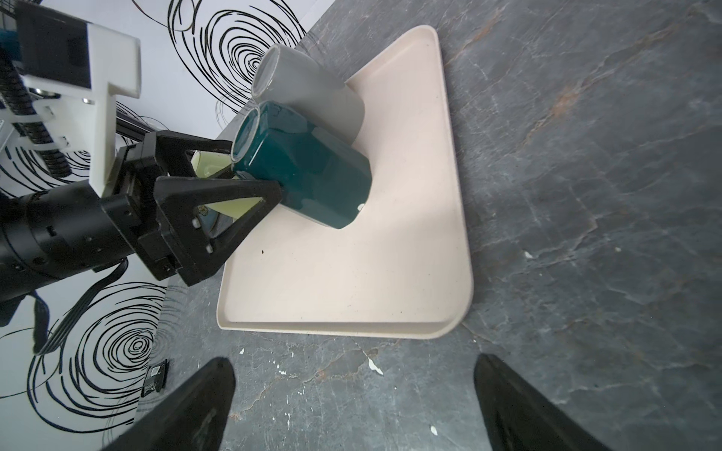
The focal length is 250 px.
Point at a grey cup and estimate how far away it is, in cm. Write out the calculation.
Position in the image: (291, 80)
Opposite edges: (258, 67), (363, 116)
Size in pixels = sqrt((363 - 258)^2 + (116 - 67)^2) = 116 px
Actual size ≈ 11.6 cm
Depth = focal length * actual size / size in pixels = 250 * 11.6 / 116 = 25.0 cm
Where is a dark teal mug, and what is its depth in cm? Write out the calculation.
Position in the image: (287, 151)
Opposite edges: (240, 127), (364, 204)
Size in pixels = sqrt((364 - 240)^2 + (204 - 127)^2) = 146 px
Actual size ≈ 12.4 cm
Depth = focal length * actual size / size in pixels = 250 * 12.4 / 146 = 21.2 cm
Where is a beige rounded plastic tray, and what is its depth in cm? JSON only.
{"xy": [377, 277], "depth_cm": 21.7}
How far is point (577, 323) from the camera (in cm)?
12.8
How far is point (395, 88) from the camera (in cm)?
26.4
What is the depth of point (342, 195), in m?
0.233
